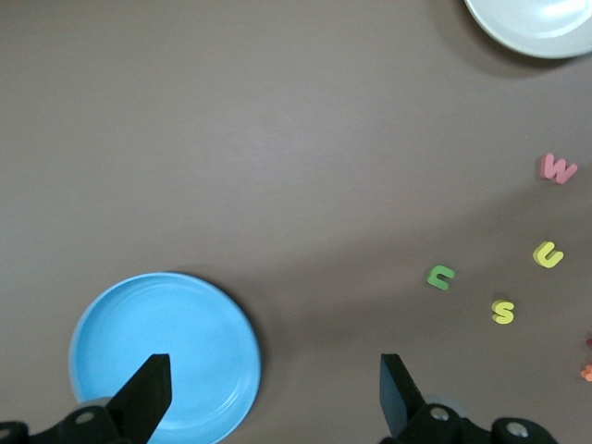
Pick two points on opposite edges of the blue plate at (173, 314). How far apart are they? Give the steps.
Real span ≈ 19.6 cm
Opposite edges: (87, 308), (251, 406)
Apparent span = √((251 − 87)² + (406 − 308)²) = 191 px
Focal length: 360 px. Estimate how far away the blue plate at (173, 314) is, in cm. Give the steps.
Depth = focal length × real span / apparent span = 360 × 19.6 / 191 = 36.9 cm
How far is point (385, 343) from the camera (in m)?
0.39
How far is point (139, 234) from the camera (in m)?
0.39
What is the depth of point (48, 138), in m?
0.38
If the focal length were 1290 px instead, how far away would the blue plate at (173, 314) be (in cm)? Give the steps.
Depth = focal length × real span / apparent span = 1290 × 19.6 / 191 = 132.4 cm
